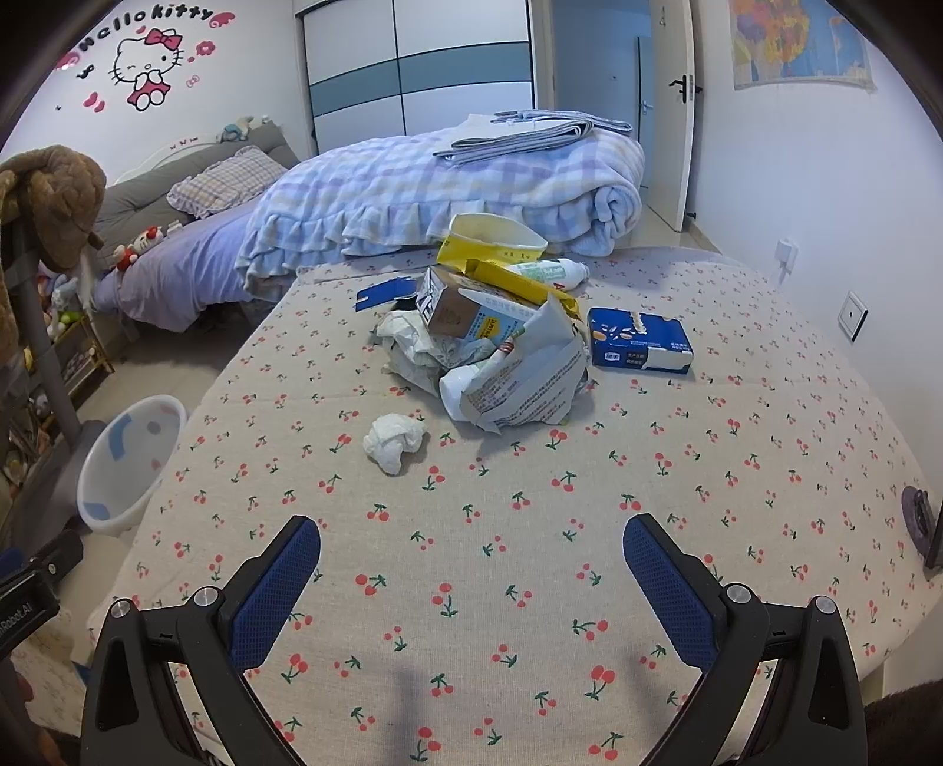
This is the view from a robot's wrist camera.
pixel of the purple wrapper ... no purple wrapper in view
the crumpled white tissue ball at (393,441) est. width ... 3.8 cm
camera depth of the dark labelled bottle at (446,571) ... not in the image
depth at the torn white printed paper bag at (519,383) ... 23.4 cm
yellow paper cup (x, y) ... (492,238)
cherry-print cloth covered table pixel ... (530,530)
